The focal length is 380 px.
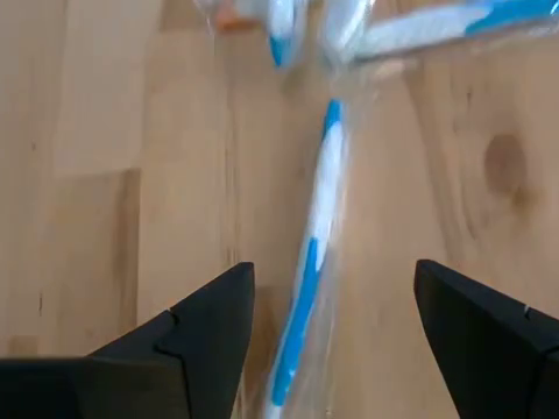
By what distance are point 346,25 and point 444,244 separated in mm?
95

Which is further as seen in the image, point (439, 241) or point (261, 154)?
point (261, 154)

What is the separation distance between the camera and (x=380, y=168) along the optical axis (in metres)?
0.148

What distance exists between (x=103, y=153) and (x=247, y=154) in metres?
0.067

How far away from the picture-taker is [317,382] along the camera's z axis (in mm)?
134

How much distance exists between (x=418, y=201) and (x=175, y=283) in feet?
0.330

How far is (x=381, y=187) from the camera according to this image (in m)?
0.146

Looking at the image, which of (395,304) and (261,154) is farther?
(261,154)

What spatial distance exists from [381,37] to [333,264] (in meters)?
0.098

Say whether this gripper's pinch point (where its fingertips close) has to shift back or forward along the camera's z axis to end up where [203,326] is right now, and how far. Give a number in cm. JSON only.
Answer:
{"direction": "back", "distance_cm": 4.0}

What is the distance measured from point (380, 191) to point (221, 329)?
0.092 meters

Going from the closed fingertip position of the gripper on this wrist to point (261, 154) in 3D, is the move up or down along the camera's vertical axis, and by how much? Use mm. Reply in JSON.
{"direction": "up", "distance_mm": 41}

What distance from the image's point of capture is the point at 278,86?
16.5 cm

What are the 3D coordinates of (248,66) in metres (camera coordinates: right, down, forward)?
(-0.014, -0.064, 0.170)

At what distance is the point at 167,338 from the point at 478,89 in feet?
0.485

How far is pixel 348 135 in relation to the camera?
0.153m

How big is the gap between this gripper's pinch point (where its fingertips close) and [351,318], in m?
0.036

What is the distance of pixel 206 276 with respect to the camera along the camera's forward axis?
151 mm

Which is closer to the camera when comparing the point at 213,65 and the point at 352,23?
the point at 352,23

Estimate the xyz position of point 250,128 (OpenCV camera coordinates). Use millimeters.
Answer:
(-12, -35, 163)

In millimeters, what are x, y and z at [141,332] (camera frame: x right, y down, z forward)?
(-24, 21, 66)

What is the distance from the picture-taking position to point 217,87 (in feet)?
0.561

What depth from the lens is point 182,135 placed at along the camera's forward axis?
0.552 ft

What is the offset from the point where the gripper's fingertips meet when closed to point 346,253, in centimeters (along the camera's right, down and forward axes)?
(0.7, -0.2, 3.4)

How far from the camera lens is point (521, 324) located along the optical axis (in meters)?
0.064
